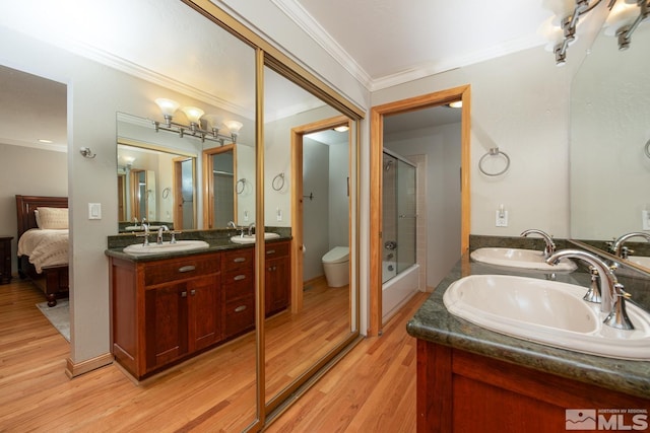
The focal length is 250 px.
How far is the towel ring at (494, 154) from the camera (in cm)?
184.0
